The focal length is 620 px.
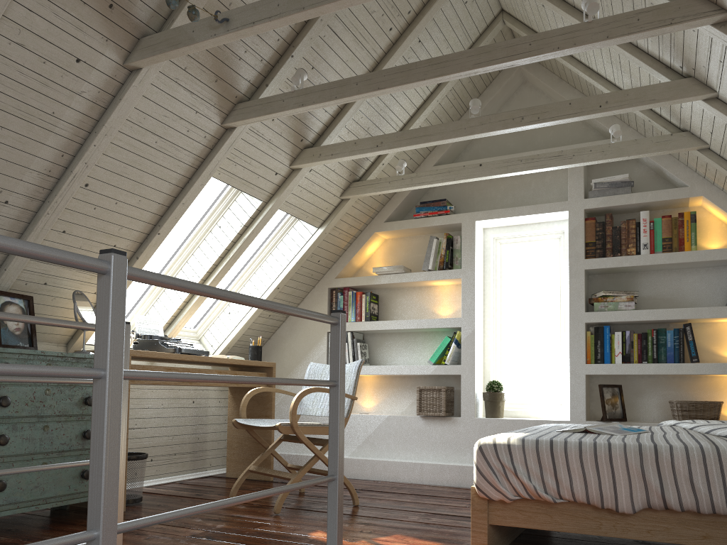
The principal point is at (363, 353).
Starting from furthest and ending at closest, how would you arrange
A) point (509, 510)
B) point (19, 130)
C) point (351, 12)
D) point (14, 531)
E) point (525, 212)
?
point (525, 212) → point (351, 12) → point (14, 531) → point (19, 130) → point (509, 510)

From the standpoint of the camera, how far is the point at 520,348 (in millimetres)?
4383

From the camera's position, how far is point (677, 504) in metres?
1.93

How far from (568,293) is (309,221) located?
1.76 m

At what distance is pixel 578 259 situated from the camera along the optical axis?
3.90 metres

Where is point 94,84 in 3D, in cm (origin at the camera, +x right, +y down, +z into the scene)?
(-105, -105, 244)

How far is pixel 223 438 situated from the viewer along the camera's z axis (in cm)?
464

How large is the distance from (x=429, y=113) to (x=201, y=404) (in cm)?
249

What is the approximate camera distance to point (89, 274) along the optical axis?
3.17 meters

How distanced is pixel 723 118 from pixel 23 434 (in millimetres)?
3235

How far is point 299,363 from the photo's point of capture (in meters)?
4.75

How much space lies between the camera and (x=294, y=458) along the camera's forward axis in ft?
15.2

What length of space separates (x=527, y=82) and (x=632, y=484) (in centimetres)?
329

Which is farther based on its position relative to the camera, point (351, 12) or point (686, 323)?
point (686, 323)

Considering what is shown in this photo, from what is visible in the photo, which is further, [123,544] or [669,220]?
[669,220]

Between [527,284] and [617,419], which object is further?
[527,284]

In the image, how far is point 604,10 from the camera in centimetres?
273

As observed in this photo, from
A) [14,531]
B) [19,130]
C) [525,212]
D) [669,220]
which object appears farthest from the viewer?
[525,212]

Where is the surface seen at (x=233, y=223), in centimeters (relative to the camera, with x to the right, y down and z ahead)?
(-77, -77, 369)

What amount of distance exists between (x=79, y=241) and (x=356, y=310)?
2090 mm

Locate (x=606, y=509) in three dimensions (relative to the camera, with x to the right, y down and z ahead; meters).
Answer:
(0.81, 0.52, 2.07)

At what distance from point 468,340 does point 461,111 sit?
1.57 meters

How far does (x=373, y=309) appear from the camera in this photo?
460cm
